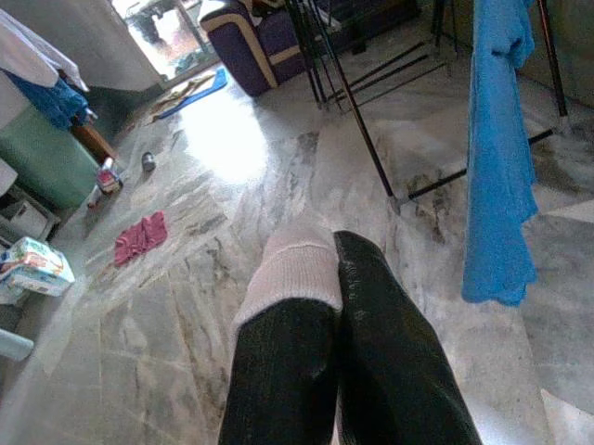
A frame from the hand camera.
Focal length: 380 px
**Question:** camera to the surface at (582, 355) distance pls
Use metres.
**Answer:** 0.734

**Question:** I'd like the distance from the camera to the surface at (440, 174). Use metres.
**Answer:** 1.177

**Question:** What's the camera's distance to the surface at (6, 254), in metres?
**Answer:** 1.543

